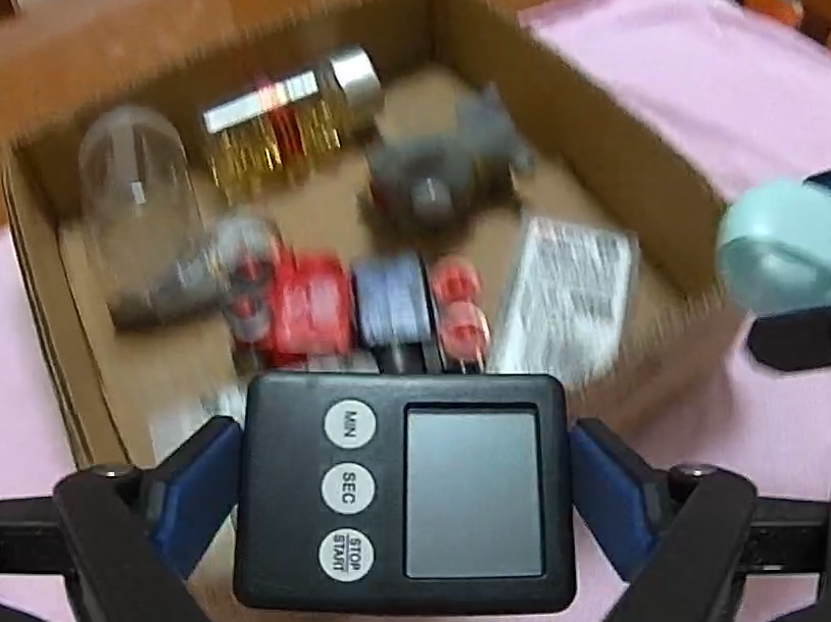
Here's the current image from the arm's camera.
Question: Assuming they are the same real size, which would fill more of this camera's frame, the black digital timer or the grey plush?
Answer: the black digital timer

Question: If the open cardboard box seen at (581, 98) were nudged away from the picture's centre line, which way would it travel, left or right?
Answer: right

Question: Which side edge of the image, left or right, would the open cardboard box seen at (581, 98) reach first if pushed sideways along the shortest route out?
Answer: right

